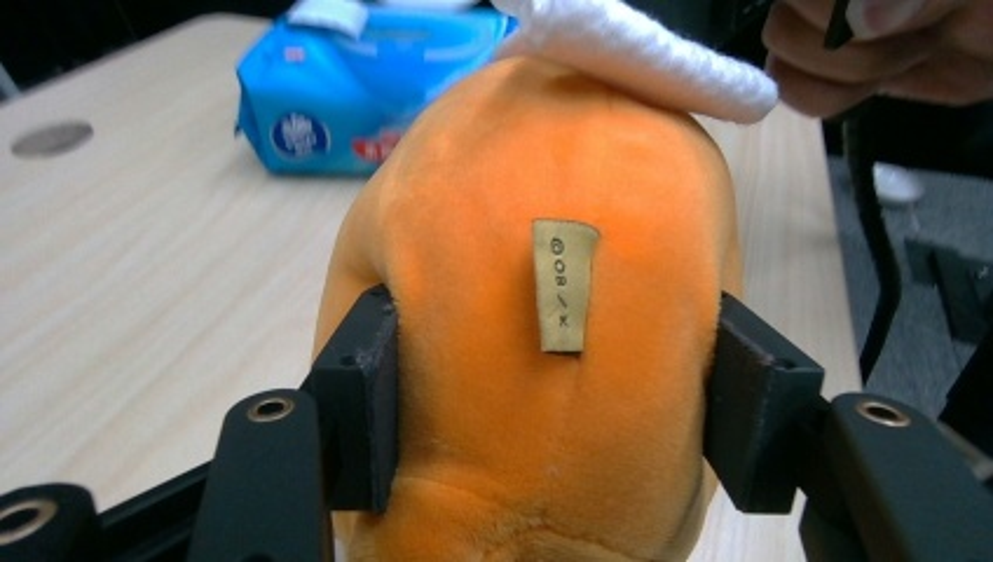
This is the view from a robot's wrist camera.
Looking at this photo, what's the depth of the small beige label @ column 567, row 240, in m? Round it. about 0.08m
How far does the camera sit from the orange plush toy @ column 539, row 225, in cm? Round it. about 8cm
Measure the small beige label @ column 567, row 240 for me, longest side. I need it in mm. about 20mm
